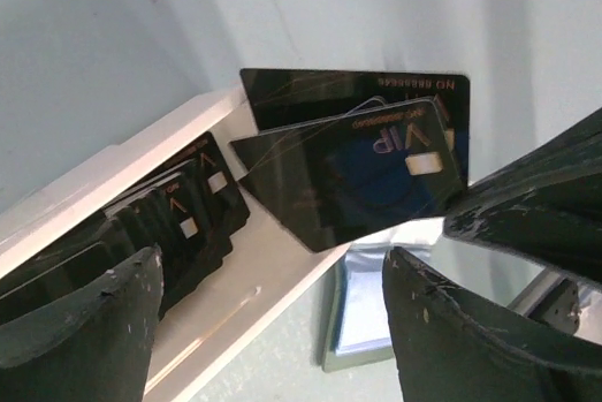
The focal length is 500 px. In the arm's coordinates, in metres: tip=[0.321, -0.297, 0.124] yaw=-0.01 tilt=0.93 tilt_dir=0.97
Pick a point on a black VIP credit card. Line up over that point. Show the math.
Black VIP credit card: at (352, 174)
Going straight down, the gripper lands at: (153, 216)
Gap right in the picture ≈ 0.050 m
Gap up in the picture ≈ 0.021 m
Picture right, in the arm's axes = (cos(yaw), sin(yaw)) = (cos(-0.01), sin(-0.01)) = (1.000, -0.010)
Picture up, in the arm's axes = (-sin(yaw), cos(yaw)) = (0.010, 1.000)
Move = gap right × picture right + gap up × picture up = 0.050 × (1.000, -0.010) + 0.021 × (0.010, 1.000) = (0.050, 0.021) m
Target = tip + move = (0.321, -0.297) + (0.050, 0.021) = (0.371, -0.276) m
Length of the move = √(0.050² + 0.021²) = 0.054 m
Lined up already (within 0.02 m)? 0.054 ≥ 0.02, so no
